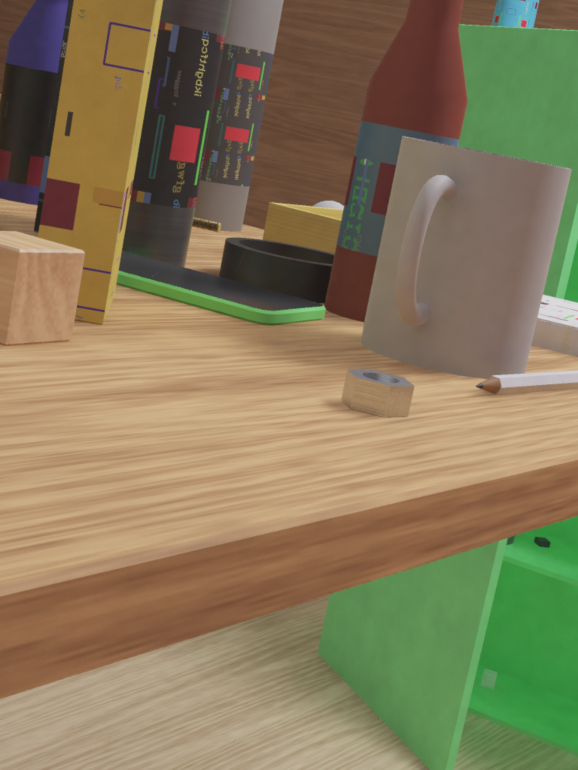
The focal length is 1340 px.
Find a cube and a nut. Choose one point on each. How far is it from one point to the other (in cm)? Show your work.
Cube: pixel (38, 289), depth: about 55.4 cm
Nut: pixel (377, 393), depth: about 55.1 cm
Offset in the image plane: about 14.6 cm
Depth offset = 55.4 - 55.1 = 0.3 cm
Distance = sqrt(offset in the image plane^2 + depth offset^2) = sqrt(14.6^2 + 0.3^2) = 14.6 cm
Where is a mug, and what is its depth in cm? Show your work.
Pixel: (463, 259)
Opposite edges: (442, 372), (487, 152)
Size in pixels = sqrt((487 - 442)^2 + (372 - 152)^2) = 225 px
Physical size: about 11.2 cm
Distance from the camera = focal length * physical size / size in pixels = 1340 * 11.2 / 225 = 66.7 cm
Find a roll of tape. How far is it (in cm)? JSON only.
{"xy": [278, 268], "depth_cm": 83.5}
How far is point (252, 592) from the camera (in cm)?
38.5
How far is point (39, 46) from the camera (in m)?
1.05
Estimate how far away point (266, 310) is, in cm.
71.9
